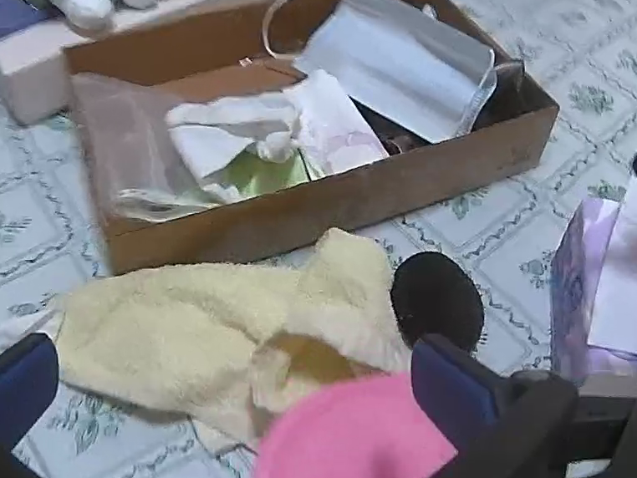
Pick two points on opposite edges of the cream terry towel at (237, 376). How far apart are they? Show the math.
Real span ~ 10.6 cm
Opposite edges: (214, 264), (252, 443)
Span in pixels = sqrt((252 - 214)**2 + (443 - 264)**2) = 183 px
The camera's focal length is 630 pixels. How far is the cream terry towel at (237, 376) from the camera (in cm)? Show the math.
Depth = focal length * real span / span in pixels = 630 * 10.6 / 183 = 36.5 cm
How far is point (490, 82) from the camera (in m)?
0.400
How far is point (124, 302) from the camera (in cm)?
35.9
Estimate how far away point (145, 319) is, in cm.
34.7
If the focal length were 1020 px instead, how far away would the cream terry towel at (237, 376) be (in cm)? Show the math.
Depth = focal length * real span / span in pixels = 1020 * 10.6 / 183 = 59.1 cm
